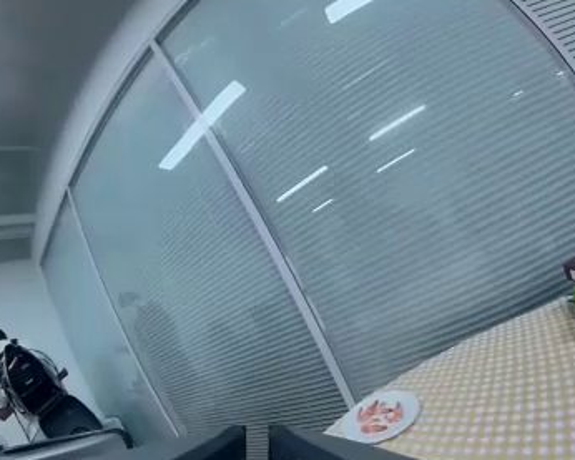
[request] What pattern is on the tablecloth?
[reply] A checked pattern.
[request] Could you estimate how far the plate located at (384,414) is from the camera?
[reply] approx. 37.3 cm
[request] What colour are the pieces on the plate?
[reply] They are reddish-orange.
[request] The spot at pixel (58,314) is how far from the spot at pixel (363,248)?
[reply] approx. 246.9 cm
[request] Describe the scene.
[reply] The tilted view shows a table with a cloth on it, and a plate holding several small reddish-orange pieces. Behind it are tall glass panels with horizontal slats and reflections of ceiling lights. Some dark equipment with cables is at the lower left.
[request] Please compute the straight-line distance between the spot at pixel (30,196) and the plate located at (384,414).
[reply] approx. 300.2 cm
